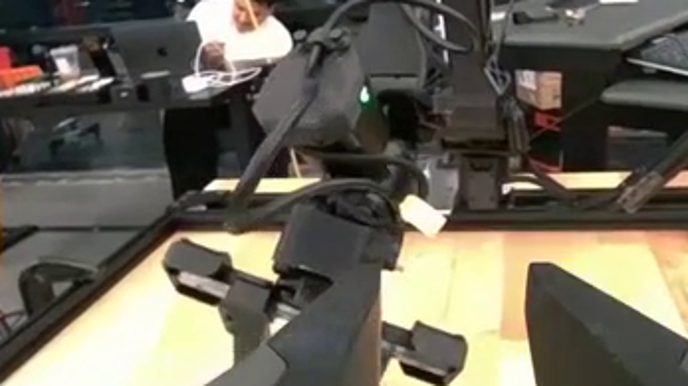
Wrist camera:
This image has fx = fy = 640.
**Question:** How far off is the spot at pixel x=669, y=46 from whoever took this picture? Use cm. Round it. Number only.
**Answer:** 98

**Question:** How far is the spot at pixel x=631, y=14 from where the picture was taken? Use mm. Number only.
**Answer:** 1115

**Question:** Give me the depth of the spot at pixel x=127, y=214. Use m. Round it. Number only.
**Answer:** 3.23

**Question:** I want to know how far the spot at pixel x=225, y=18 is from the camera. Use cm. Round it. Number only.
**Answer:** 237

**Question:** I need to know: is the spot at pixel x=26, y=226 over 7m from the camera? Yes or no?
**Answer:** No

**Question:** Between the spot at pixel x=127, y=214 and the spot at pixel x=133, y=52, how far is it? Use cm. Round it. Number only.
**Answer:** 114

